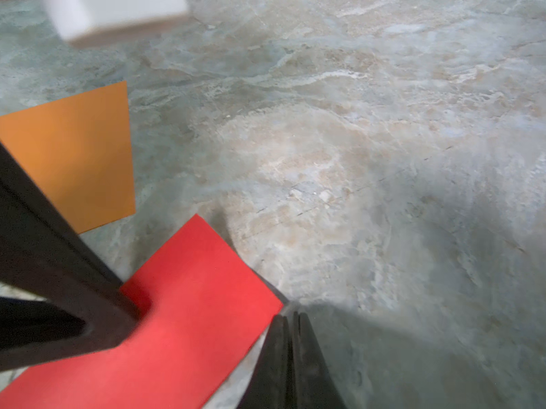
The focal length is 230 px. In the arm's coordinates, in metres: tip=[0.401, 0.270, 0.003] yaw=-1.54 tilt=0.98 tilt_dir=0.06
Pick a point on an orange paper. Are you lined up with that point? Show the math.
Orange paper: at (65, 138)
Going straight down, the gripper lands at: (287, 332)
Offset right in the picture ~ -0.150 m
Offset up in the picture ~ 0.106 m
Picture right, in the arm's axes = (cos(yaw), sin(yaw)) = (cos(-1.54), sin(-1.54)) = (0.031, -1.000)
Picture up, in the arm's axes = (-sin(yaw), cos(yaw)) = (1.000, 0.031)
Move = offset right * picture right + offset up * picture up = -0.150 * (0.031, -1.000) + 0.106 * (1.000, 0.031) = (0.101, 0.153) m
New position = tip + move = (0.401, 0.270) + (0.101, 0.153) = (0.502, 0.423) m
Length of the move = sqrt(0.101**2 + 0.153**2) = 0.183 m
Lined up (within 0.02 m)? 0.183 >= 0.02, so no
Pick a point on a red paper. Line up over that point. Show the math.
Red paper: at (211, 305)
Going straight down, the gripper lands at: (287, 332)
Offset right in the picture ~ -0.034 m
Offset up in the picture ~ 0.009 m
Picture right, in the arm's axes = (cos(yaw), sin(yaw)) = (cos(-1.54), sin(-1.54)) = (0.031, -1.000)
Picture up, in the arm's axes = (-sin(yaw), cos(yaw)) = (1.000, 0.031)
Move = offset right * picture right + offset up * picture up = -0.034 * (0.031, -1.000) + 0.009 * (1.000, 0.031) = (0.008, 0.034) m
New position = tip + move = (0.401, 0.270) + (0.008, 0.034) = (0.409, 0.304) m
Length of the move = sqrt(0.008**2 + 0.034**2) = 0.035 m
Lined up already (within 0.02 m)? 0.035 >= 0.02, so no
